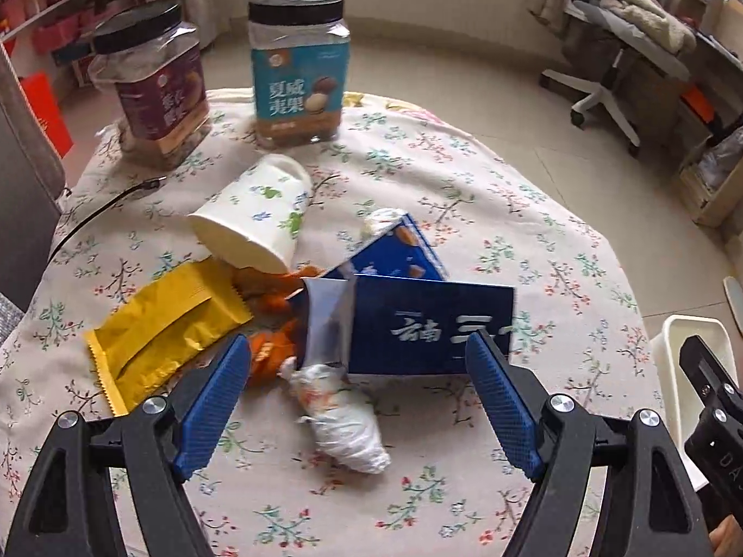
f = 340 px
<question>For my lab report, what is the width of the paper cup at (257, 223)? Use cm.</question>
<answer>9.3 cm</answer>
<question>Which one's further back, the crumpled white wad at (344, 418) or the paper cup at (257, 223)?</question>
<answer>the paper cup</answer>
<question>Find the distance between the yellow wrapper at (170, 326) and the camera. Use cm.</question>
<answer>20.2 cm</answer>
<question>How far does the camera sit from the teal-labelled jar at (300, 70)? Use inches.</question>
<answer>10.9 in</answer>
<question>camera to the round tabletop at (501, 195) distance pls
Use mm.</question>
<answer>332 mm</answer>
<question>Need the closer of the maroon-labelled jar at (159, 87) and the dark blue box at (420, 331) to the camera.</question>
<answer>the dark blue box</answer>
